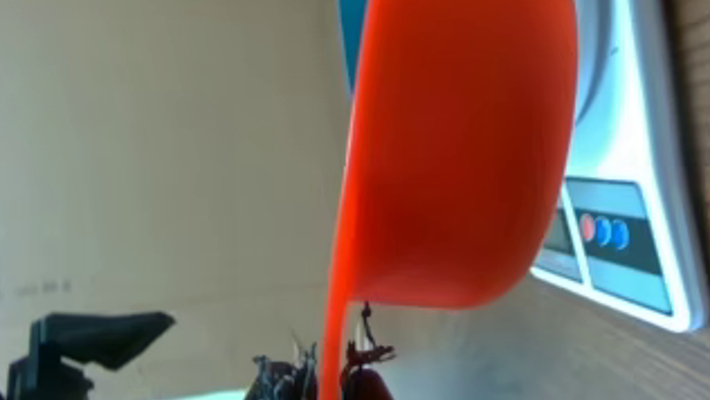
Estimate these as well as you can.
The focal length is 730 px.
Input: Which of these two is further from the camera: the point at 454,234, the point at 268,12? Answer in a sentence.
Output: For the point at 454,234 versus the point at 268,12, the deeper object is the point at 268,12.
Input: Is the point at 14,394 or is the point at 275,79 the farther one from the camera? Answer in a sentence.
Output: Of the pair the point at 14,394 and the point at 275,79, the one farther out is the point at 275,79.
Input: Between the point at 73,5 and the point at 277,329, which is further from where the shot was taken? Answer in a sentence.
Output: From the camera's viewpoint, the farther of the point at 277,329 and the point at 73,5 is the point at 277,329.
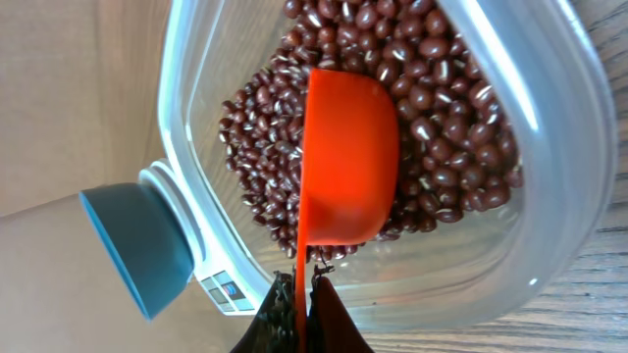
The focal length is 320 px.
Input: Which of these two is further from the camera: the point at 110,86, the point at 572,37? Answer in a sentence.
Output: For the point at 110,86 versus the point at 572,37, the deeper object is the point at 110,86.
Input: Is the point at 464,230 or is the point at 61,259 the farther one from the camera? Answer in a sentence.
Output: Of the pair the point at 464,230 and the point at 61,259, the one farther out is the point at 61,259.
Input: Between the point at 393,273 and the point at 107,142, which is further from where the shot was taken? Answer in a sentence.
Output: From the camera's viewpoint, the farther of the point at 107,142 and the point at 393,273 is the point at 107,142.
